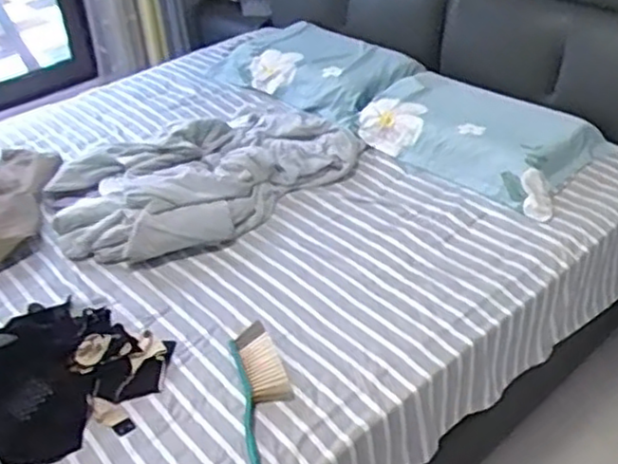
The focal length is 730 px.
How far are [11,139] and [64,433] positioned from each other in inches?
63.81

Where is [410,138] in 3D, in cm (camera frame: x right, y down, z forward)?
(29.1, -26.9, 206.8)

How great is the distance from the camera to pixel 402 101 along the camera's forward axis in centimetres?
214.4

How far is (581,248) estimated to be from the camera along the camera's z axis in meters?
1.68

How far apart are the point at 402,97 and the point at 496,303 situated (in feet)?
2.70

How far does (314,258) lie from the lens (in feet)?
5.71

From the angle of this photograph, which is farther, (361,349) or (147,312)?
(147,312)

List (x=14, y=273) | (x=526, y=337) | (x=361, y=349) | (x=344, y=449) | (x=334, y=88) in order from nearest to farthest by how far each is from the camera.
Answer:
(x=344, y=449), (x=361, y=349), (x=526, y=337), (x=14, y=273), (x=334, y=88)

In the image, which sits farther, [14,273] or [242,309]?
[14,273]

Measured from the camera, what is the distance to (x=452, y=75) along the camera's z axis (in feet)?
7.62

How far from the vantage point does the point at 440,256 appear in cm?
171.2

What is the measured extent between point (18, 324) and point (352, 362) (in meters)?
0.70

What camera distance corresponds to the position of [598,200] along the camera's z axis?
1802 mm

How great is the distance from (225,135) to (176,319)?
68.8 cm

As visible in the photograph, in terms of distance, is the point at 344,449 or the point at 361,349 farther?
the point at 361,349

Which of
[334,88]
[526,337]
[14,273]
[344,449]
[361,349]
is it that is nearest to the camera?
[344,449]

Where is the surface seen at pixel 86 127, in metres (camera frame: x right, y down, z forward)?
(-0.809, -0.381, 2.675)

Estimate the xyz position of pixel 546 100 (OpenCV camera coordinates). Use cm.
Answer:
(70.0, -38.9, 211.8)

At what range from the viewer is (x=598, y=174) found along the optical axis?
73.91 inches

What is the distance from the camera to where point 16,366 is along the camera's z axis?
1.45 m

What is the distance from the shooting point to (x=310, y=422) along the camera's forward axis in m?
1.34

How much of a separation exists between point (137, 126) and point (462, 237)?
139.5cm

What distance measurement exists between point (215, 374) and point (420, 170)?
86.2 centimetres
